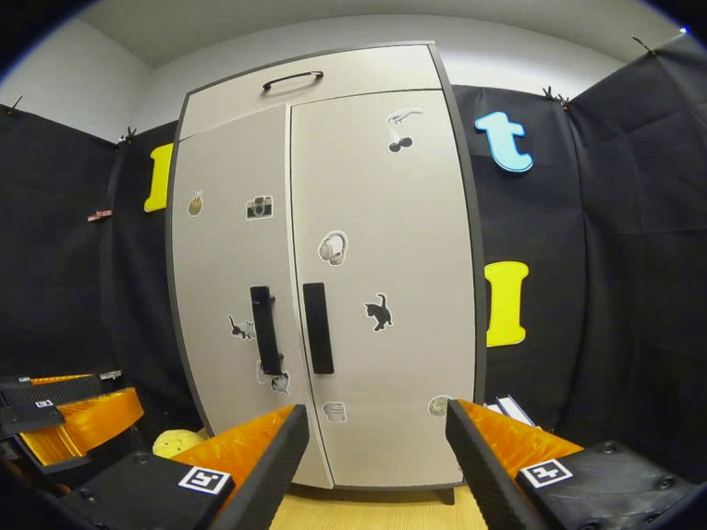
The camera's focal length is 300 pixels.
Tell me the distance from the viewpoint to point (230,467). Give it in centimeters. About 7.4 cm.
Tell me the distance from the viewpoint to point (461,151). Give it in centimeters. About 39.1 cm.
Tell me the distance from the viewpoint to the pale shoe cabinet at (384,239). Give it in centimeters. About 39.8 cm.
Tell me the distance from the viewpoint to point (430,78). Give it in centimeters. About 40.1 cm.
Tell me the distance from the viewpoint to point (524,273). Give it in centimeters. About 87.8 cm.
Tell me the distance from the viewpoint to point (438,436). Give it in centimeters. About 38.7 cm.
